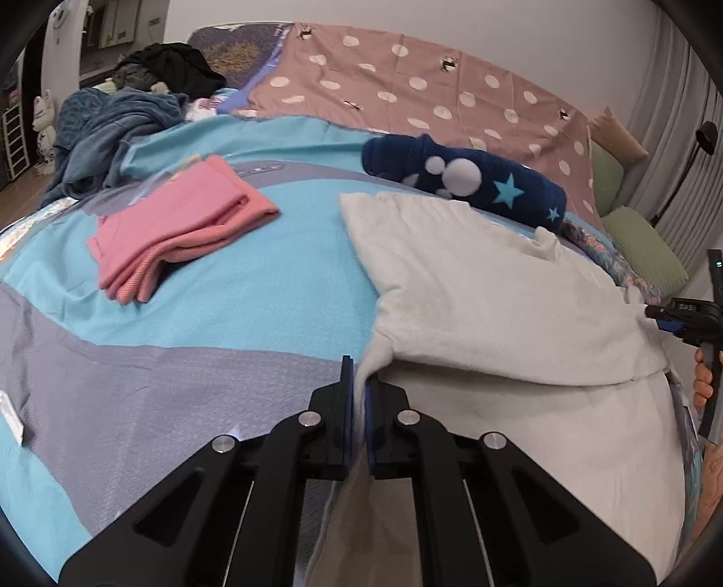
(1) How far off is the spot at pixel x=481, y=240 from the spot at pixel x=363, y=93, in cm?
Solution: 79.7
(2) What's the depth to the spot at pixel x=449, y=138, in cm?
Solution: 69.3
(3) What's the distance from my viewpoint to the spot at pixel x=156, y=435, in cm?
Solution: 11.3
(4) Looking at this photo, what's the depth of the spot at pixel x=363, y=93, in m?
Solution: 0.755
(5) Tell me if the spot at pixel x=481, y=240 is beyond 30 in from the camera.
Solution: No.
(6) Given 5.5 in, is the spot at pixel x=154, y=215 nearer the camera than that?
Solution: No.
